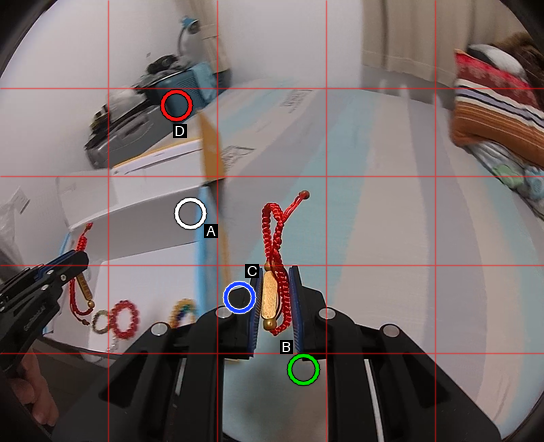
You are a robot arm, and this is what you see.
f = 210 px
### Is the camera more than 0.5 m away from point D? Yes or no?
yes

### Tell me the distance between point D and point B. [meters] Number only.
1.184

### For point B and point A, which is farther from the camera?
point A

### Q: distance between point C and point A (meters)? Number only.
0.273

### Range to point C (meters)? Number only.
0.088

